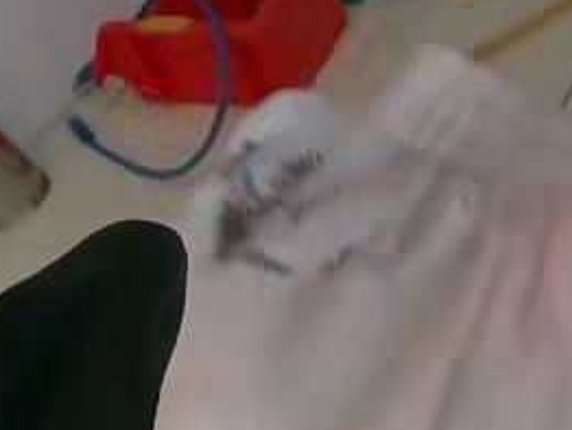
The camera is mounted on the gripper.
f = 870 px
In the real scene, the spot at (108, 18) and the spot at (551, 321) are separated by 481 mm, point to point.
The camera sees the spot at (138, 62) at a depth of 620 mm.
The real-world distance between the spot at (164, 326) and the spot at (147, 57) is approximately 535 mm.
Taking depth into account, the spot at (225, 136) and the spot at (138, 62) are 84 mm apart.
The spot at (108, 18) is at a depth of 714 mm.
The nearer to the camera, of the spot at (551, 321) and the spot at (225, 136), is the spot at (551, 321).
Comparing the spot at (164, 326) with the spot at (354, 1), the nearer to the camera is the spot at (164, 326).
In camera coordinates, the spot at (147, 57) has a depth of 613 mm.
